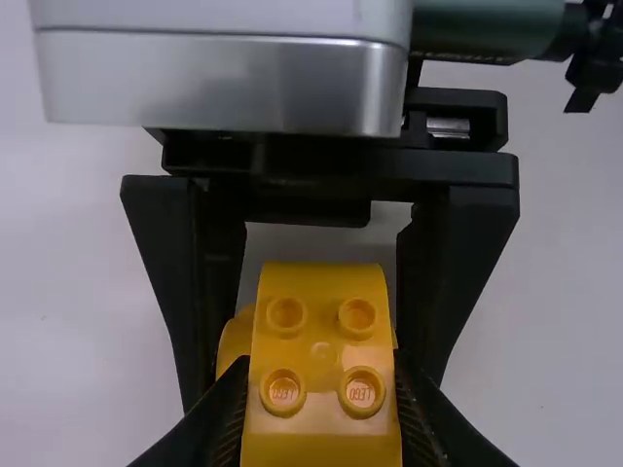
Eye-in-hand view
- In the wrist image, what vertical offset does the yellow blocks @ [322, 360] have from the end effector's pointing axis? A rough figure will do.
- 10 mm up
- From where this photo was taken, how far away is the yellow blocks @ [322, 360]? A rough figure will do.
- around 86 mm
